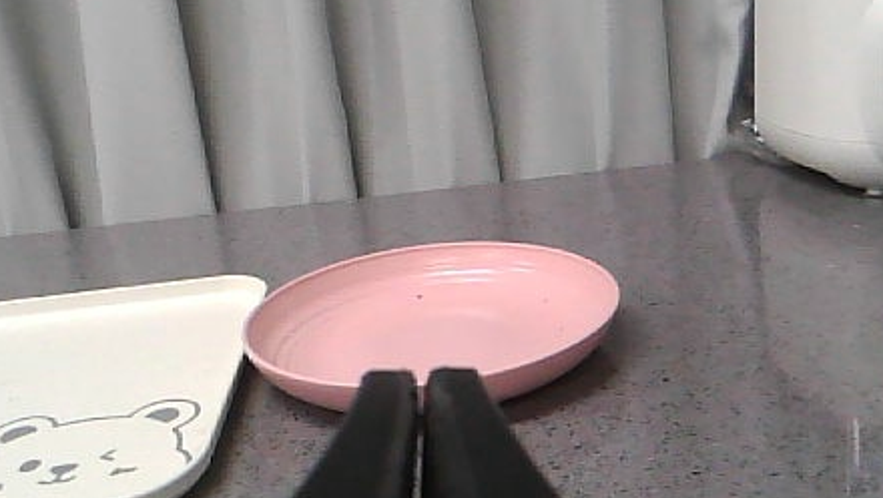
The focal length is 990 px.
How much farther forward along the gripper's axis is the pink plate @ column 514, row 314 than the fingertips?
39.4 centimeters.
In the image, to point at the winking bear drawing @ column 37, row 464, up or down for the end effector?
Down.
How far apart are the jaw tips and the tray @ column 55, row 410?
43.5 centimeters.
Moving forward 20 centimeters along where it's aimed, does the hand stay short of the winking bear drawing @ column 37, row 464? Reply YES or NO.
YES.
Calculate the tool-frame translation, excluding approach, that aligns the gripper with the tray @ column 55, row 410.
Left: 18.3 centimeters, down: 21.3 centimeters.
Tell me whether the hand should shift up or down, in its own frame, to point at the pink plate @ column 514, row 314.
Down.
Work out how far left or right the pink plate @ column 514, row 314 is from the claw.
Right: 5.5 centimeters.
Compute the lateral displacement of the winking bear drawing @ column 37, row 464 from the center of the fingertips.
Left: 17.2 centimeters.
